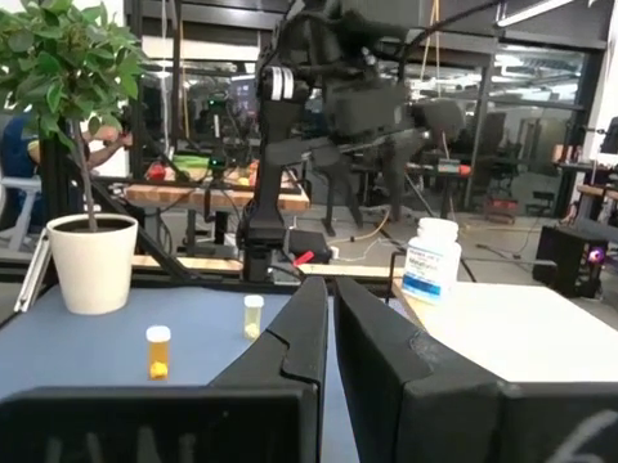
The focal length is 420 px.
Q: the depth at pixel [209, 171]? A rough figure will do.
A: 203 centimeters
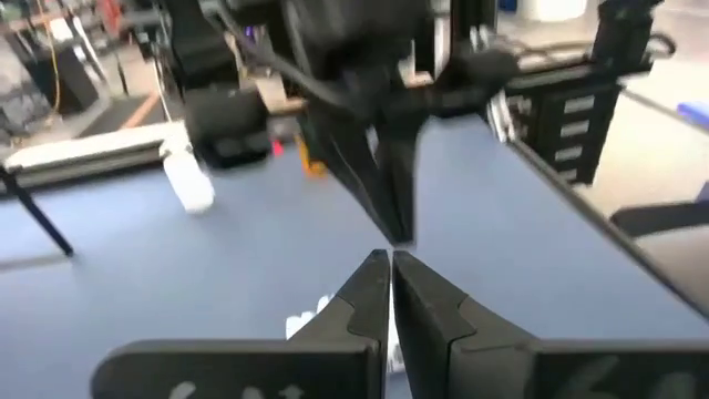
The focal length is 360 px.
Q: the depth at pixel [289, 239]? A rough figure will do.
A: 35 centimeters
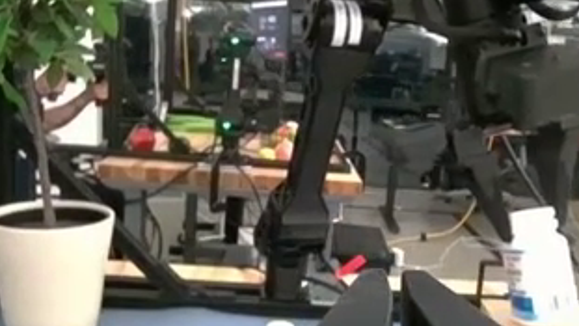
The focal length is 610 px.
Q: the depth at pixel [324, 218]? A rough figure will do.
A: 76 centimeters
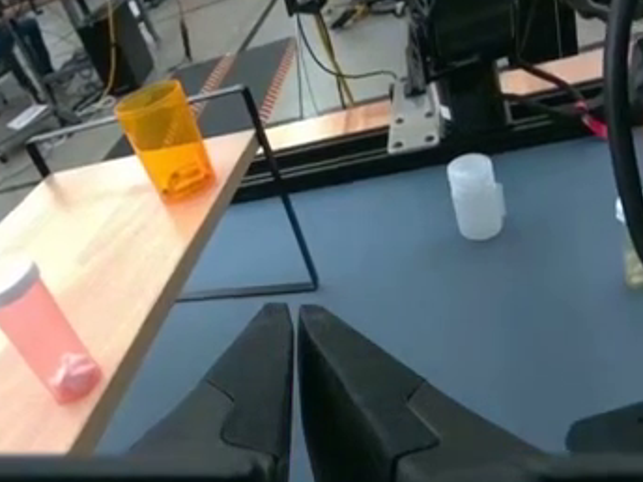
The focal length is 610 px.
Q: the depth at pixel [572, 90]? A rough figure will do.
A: 58 centimeters
